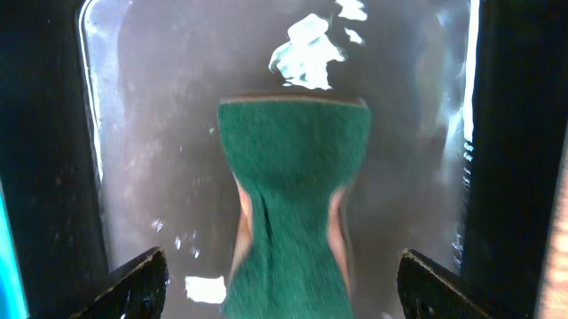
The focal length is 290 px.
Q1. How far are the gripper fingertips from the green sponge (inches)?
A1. Around 1.7 in

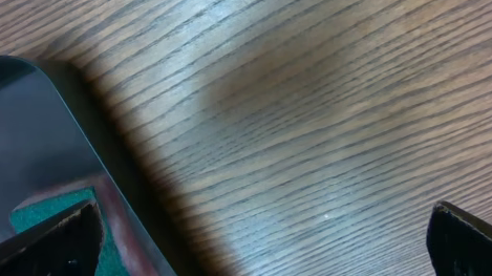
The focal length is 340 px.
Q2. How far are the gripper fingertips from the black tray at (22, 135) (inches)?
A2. Around 7.8 in

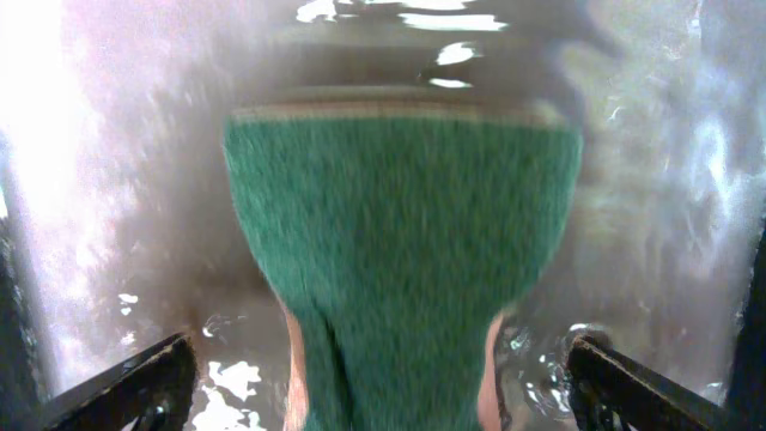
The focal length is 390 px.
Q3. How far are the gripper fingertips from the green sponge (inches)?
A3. Around 1.9 in

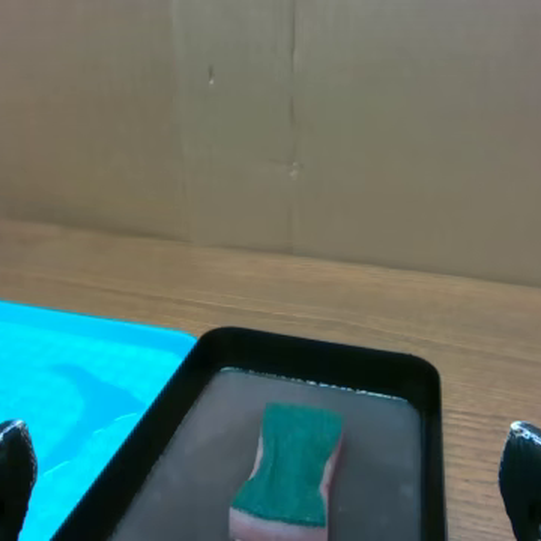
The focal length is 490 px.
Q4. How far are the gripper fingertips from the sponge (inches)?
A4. Around 7.5 in

